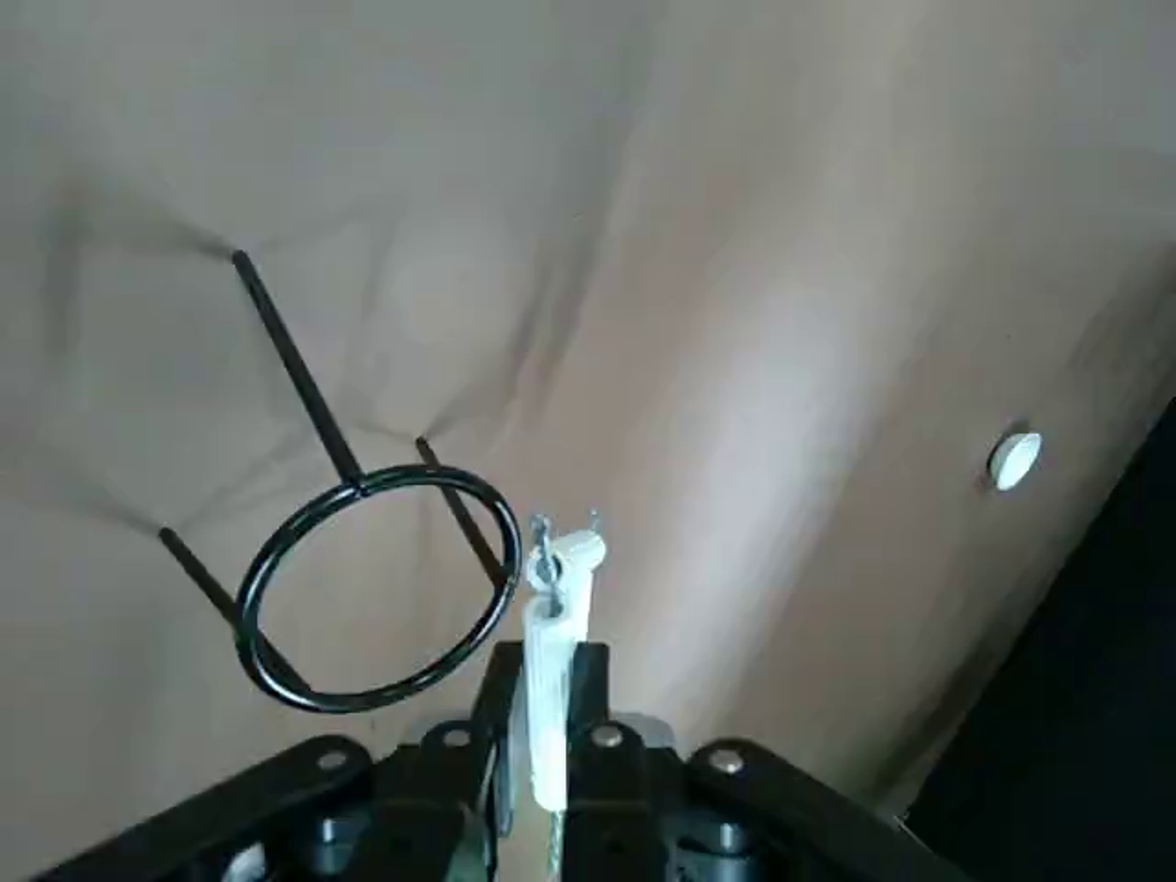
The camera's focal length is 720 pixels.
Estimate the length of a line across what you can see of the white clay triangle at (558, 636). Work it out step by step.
Real size ≈ 6.0 cm
Opposite edges: (543, 806), (568, 534)
Apparent size = √((568 − 543)² + (806 − 534)²) = 273 px
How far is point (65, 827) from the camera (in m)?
0.31
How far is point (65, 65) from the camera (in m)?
0.20
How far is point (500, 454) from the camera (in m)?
0.36
